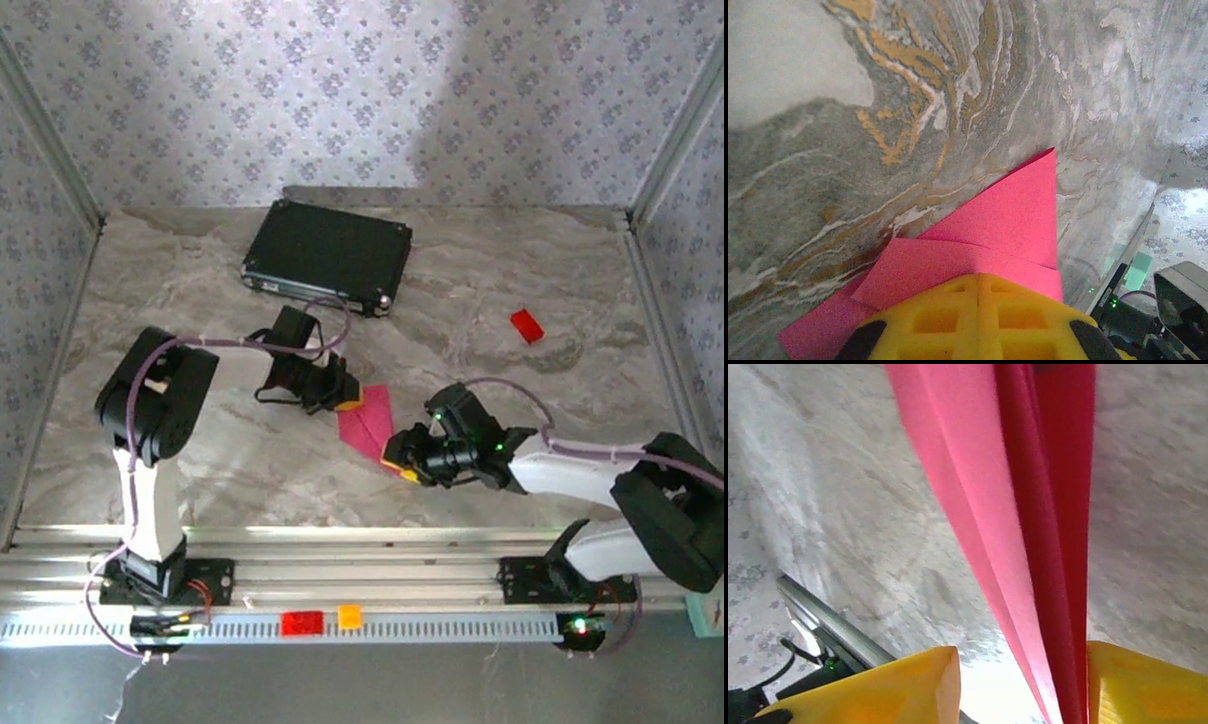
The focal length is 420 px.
[INFO] the paper seen at (949, 439) sideways correction: Left: 1.8 cm
[INFO] TCP to the paper seen at (949, 439) along tool axis: 4.0 cm
